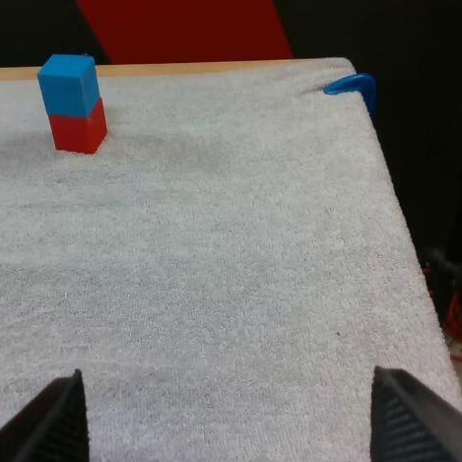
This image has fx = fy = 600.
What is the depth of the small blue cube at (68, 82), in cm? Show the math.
Actual size ≈ 5.4 cm
Opposite edges: (68, 55), (68, 115)
Size in pixels = 115 - 55 = 60 px
Distance from the camera = focal length × actual size / size in pixels = 600 × 5.4 / 60 = 54.0 cm
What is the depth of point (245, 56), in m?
0.988
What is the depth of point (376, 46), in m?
0.975
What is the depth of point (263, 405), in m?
0.365
